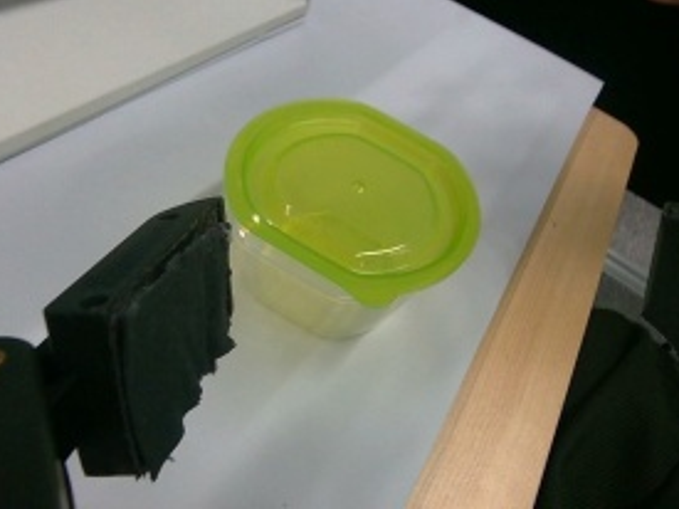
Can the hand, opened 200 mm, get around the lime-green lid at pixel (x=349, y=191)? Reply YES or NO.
YES
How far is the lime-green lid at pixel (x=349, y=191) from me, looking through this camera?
0.218 m
